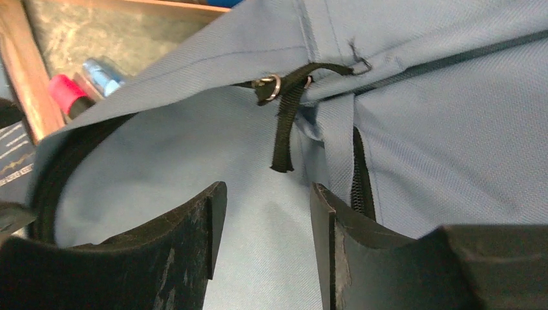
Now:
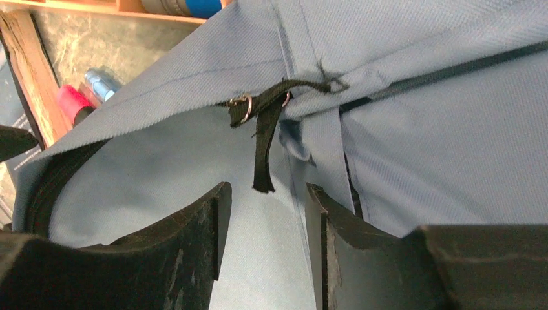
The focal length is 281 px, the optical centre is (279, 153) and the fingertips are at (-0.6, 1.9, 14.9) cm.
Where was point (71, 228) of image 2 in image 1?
[78, 212]
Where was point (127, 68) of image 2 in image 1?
[130, 59]
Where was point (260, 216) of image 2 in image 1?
[272, 200]
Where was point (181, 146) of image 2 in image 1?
[196, 130]
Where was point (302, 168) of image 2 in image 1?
[316, 151]
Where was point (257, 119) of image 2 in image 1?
[281, 99]
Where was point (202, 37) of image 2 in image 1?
[229, 22]
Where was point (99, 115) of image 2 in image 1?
[125, 90]
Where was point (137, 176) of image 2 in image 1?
[150, 159]
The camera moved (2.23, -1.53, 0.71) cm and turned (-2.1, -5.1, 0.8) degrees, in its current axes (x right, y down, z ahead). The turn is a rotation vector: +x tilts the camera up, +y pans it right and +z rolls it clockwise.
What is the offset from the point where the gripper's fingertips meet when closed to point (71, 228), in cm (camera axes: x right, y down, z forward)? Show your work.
Same point in image 1: (78, 212)
Lens distortion: small
Corrected for the turn = (78, 212) rotated by (2.1, 5.1, -0.8) degrees = (116, 201)
Parallax in x = 116 - 71 = 45 px
Pixels from centre = 116 - 279 = -163 px
Depth = (focal length * move right - pixels from centre * move ahead) / parallax = (281 * 2.23 - (-163) * 0.71) / 45 = (626.63 - (-115.73)) / 45 = 742.36 / 45 = 16.5 cm
Right of the camera ≈ -12.4 cm
Down from the camera ≈ 4.5 cm
From the fingertips = (right, down, depth) - fingertips = (-12.4, 4.5, 16.5) - (-0.6, 1.9, 14.9) = (-11.8, 2.6, 1.6) cm
Between the fingers? no
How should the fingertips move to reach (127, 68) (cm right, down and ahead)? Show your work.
Same point in image 1: (130, 59)
Lens distortion: small
Corrected for the turn = (130, 59) rotated by (2.1, 5.1, -0.8) degrees = (158, 53)
Parallax in x = 158 - 127 = 31 px
Pixels from centre = 158 - 279 = -121 px
Depth = (focal length * move right - pixels from centre * move ahead) / parallax = (281 * 2.23 - (-121) * 0.71) / 31 = (626.63 - (-85.91)) / 31 = 712.54 / 31 = 23.0 cm
Right of the camera = (x - centre x) * depth / focal length = (127 - 279) * 23.0 / 281 = -12.4 cm
Down from the camera = (y - centre y) * depth / focal length = (68 - 153) * 23.0 / 281 = -7.0 cm
From the fingertips = (right, down, depth) - fingertips = (-12.4, -7.0, 23.0) - (-0.6, 1.9, 14.9) = (-11.8, -8.9, 8.1) cm
Between the fingers? no
